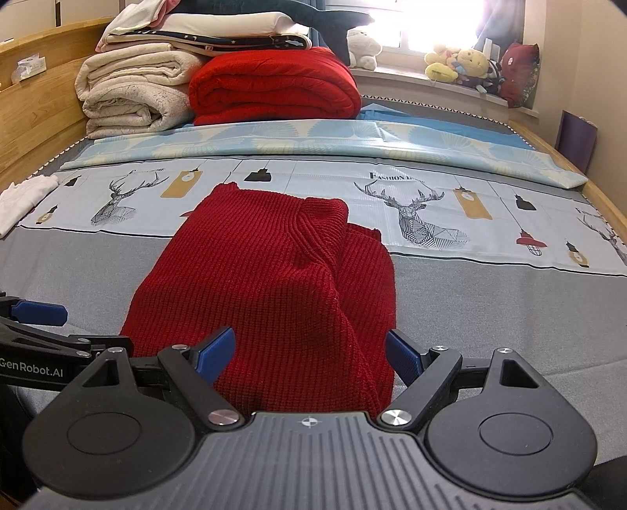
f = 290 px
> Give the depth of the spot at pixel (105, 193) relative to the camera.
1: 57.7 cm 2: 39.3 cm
1
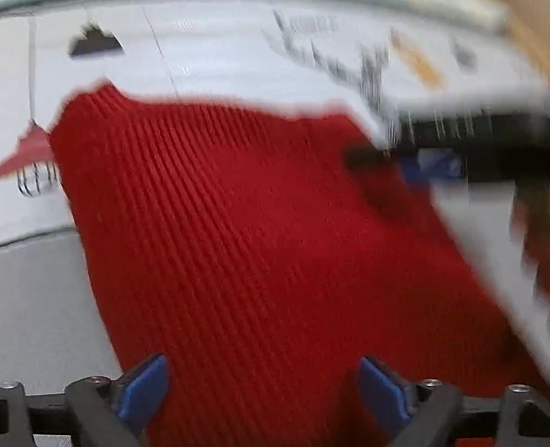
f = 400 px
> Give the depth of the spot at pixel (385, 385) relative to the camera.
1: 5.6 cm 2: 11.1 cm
2
